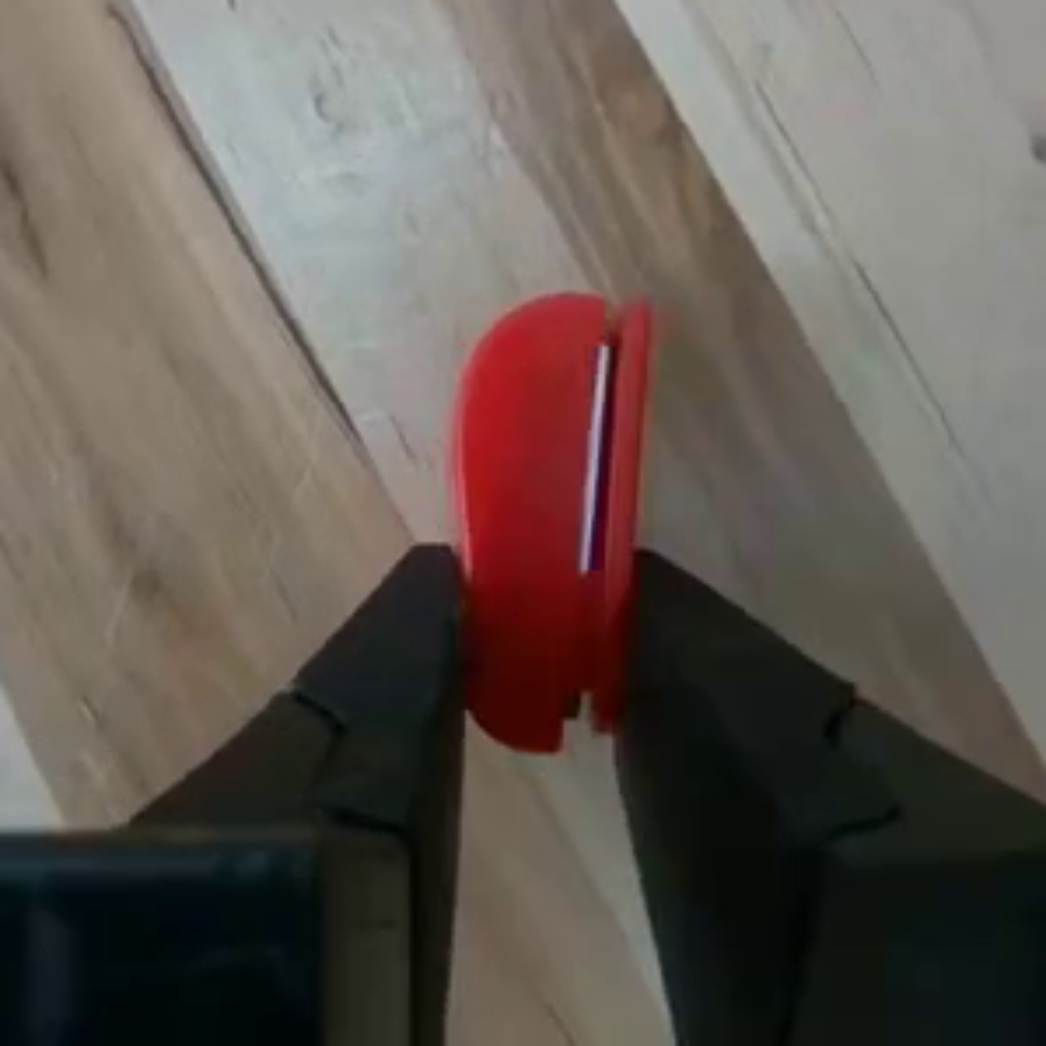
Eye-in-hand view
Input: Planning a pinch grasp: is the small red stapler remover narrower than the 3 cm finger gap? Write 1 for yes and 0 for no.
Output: 1
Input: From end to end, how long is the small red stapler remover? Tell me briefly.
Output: Probably 4.1 cm.
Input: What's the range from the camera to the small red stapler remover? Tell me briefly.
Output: Approximately 9.6 cm.
